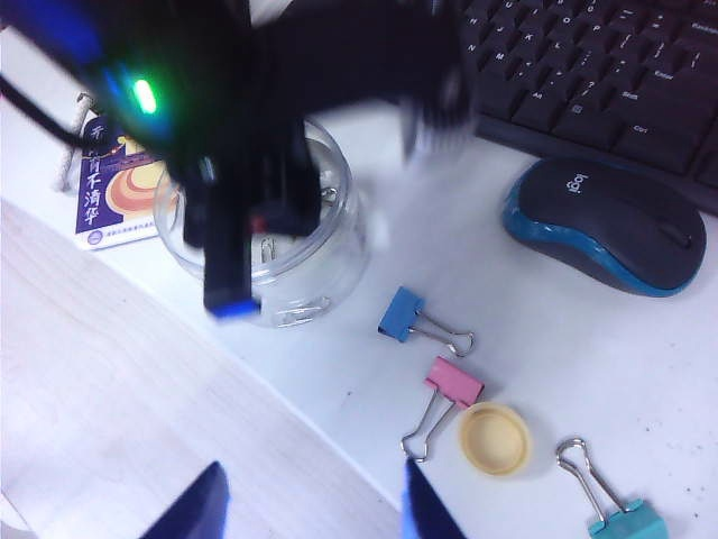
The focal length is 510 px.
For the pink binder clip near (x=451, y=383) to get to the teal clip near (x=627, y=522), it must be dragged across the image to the right.
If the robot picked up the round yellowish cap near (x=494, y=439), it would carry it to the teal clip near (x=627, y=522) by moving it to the right in the frame.
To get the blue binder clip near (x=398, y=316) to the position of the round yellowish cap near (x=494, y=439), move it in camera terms 4.2 centimetres to the right, 5.4 centimetres down and 3.1 centimetres back.
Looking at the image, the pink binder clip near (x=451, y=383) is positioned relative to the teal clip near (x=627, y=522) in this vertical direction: up.
